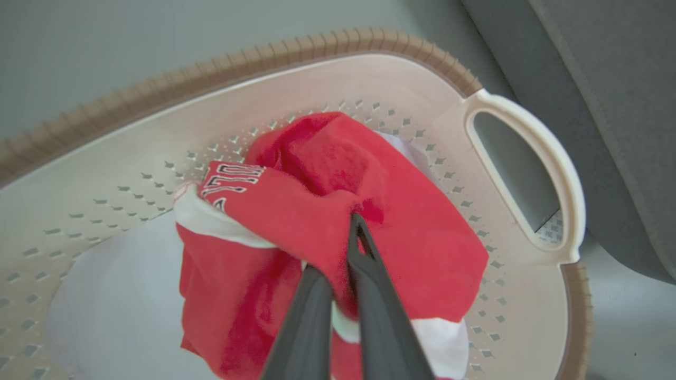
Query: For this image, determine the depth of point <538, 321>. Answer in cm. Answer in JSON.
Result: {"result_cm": 15.1}
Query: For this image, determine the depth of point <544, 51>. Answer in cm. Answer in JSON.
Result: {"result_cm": 26.1}
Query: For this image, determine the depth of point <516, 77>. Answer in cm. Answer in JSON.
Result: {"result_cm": 31.0}
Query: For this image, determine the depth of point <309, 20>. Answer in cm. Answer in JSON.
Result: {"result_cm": 29.6}
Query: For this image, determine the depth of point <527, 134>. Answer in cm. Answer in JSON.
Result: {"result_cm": 13.8}
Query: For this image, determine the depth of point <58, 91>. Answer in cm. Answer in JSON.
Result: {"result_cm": 21.7}
